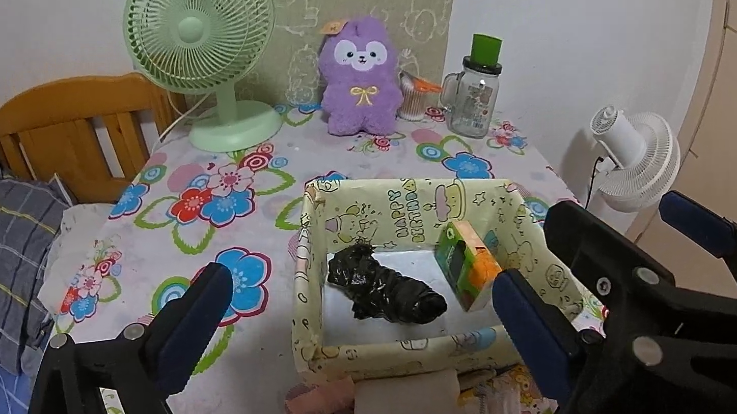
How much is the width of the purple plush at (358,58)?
About 0.126m
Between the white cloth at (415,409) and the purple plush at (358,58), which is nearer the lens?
The white cloth
